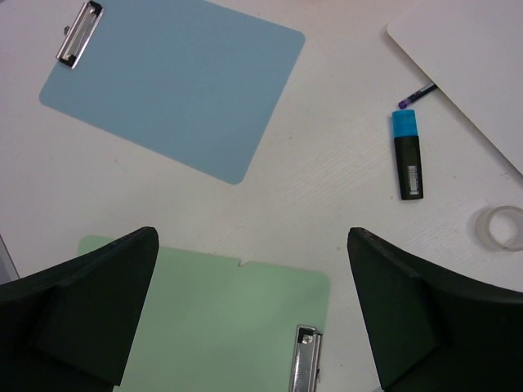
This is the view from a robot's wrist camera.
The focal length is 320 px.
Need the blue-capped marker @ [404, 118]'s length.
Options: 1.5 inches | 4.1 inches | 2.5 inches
4.1 inches
